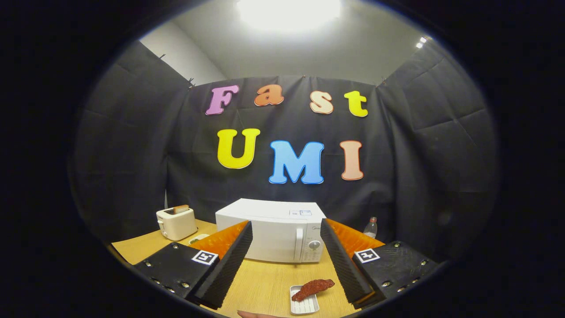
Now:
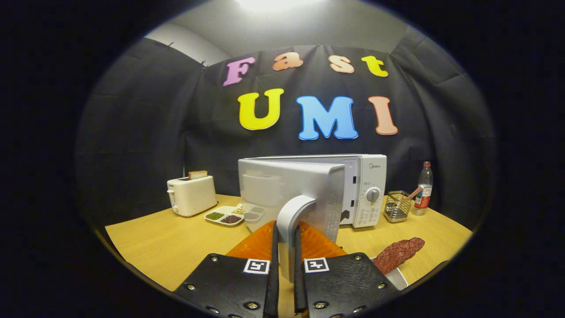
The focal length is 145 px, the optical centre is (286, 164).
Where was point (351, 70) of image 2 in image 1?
[330, 109]
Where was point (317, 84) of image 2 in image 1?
[293, 126]
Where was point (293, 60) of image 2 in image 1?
[275, 96]
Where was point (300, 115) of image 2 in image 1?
[272, 159]
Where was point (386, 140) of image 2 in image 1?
[350, 185]
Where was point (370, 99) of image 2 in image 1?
[342, 144]
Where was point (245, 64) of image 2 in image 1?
[229, 93]
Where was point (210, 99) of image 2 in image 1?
[193, 127]
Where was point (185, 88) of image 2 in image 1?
[171, 111]
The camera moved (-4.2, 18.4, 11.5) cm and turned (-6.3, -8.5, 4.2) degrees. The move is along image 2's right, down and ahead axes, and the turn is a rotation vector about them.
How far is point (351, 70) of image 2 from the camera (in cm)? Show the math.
Match in image 1: (330, 109)
Lens distortion: too large to triangulate
Depth ~ 73.5 cm
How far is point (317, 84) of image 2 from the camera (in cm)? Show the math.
Match in image 1: (293, 126)
Lens distortion: too large to triangulate
Depth ~ 77.4 cm
